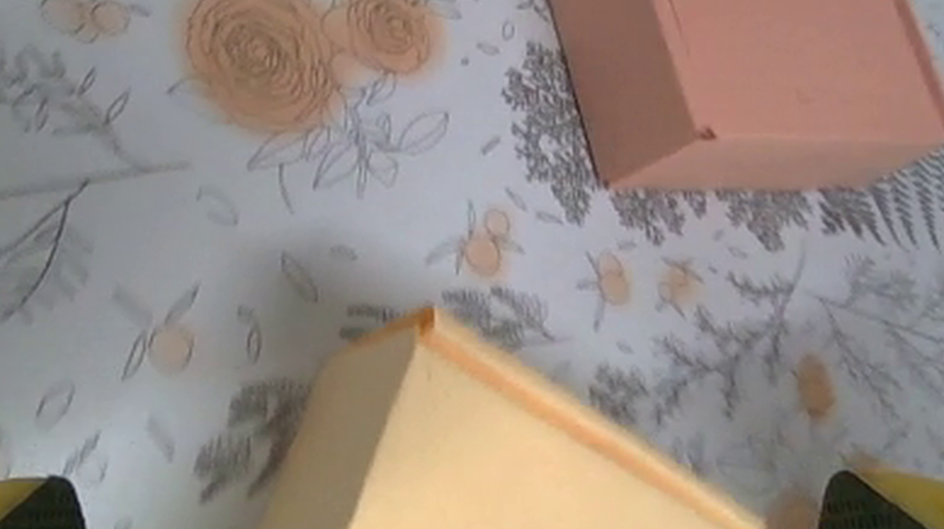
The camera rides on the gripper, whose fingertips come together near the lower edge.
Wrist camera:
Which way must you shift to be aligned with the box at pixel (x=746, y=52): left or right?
right
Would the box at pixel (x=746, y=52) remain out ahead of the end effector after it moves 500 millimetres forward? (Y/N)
N
